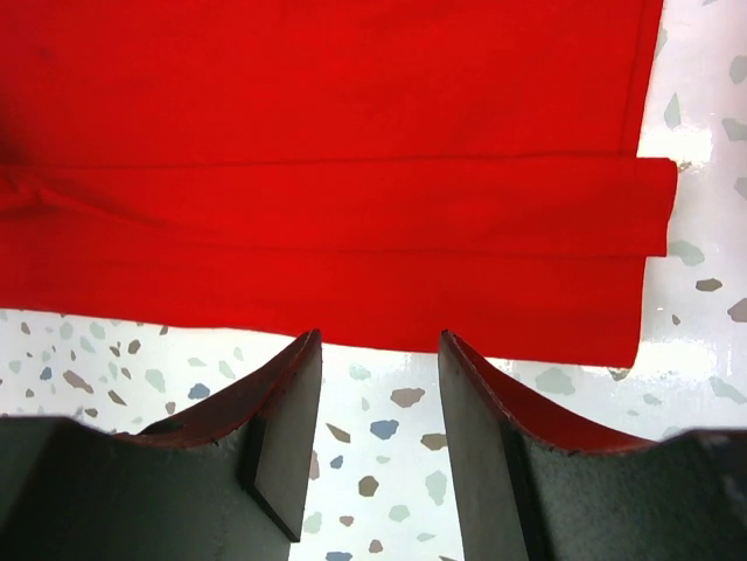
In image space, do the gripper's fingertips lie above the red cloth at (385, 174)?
No.
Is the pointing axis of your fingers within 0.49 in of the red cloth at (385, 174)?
No.
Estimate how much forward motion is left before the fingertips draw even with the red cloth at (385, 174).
Roughly 12.4 cm ahead of the tips.
